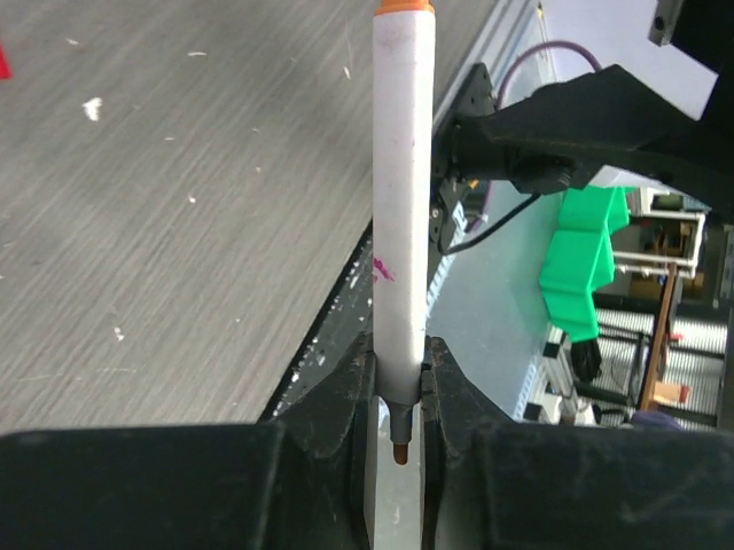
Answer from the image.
### Say the depth of the point at 190,292. (Unit: cm) Use a full sentence.
The point at 190,292 sits 28.1 centimeters from the camera.

### Say the depth of the point at 249,367. (Unit: cm) Use a full sentence.
The point at 249,367 sits 32.1 centimeters from the camera.

### Say the depth of the point at 625,350. (Unit: cm) Use a full sentence.
The point at 625,350 sits 328.8 centimeters from the camera.

### Say the depth of the point at 166,299. (Unit: cm) Use a full sentence.
The point at 166,299 sits 27.0 centimeters from the camera.

### Say the depth of the point at 348,169. (Unit: cm) Use a full sentence.
The point at 348,169 sits 37.5 centimeters from the camera.

### Say the depth of the point at 7,323. (Unit: cm) Use a full sentence.
The point at 7,323 sits 21.5 centimeters from the camera.

